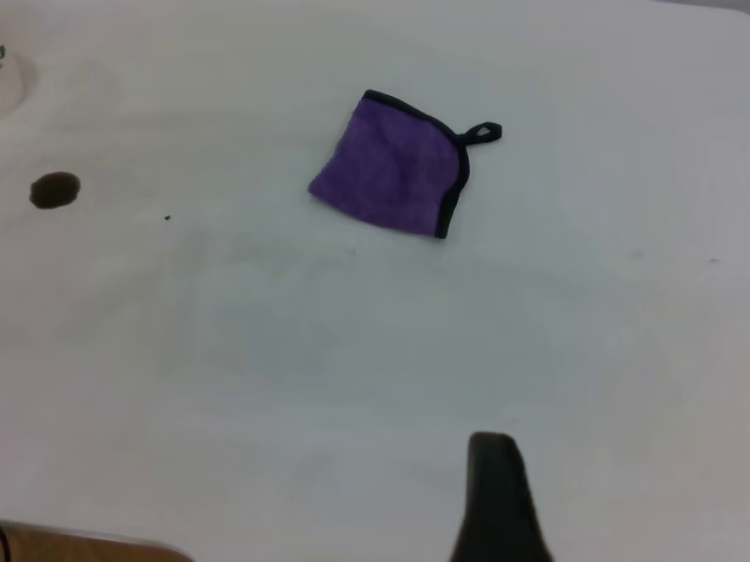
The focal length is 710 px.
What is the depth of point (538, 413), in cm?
49.5
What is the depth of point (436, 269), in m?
0.56
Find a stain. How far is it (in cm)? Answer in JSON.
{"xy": [55, 190], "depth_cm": 59.1}
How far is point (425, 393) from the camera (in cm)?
50.2
